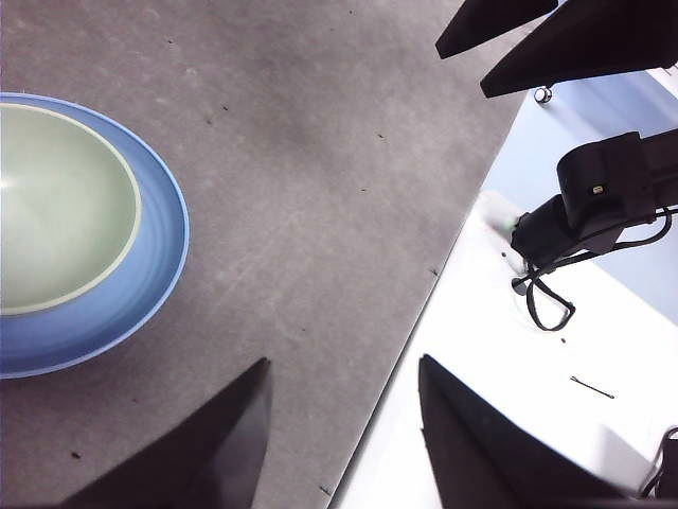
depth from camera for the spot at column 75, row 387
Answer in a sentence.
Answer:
The spot at column 75, row 387 appears at a camera distance of 29.8 centimeters.
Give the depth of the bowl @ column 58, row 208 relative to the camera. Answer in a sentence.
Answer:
The range from the camera to the bowl @ column 58, row 208 is 30.5 centimeters.
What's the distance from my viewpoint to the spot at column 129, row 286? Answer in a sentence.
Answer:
The spot at column 129, row 286 lies at roughly 30.5 centimeters from the camera.
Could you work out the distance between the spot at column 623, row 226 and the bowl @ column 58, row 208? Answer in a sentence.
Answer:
The vector from the spot at column 623, row 226 to the bowl @ column 58, row 208 has a length of 42.5 centimeters.
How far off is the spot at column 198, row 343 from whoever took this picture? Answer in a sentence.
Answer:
The camera sees the spot at column 198, row 343 at a depth of 34.1 centimeters.
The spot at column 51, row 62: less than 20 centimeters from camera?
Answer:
No
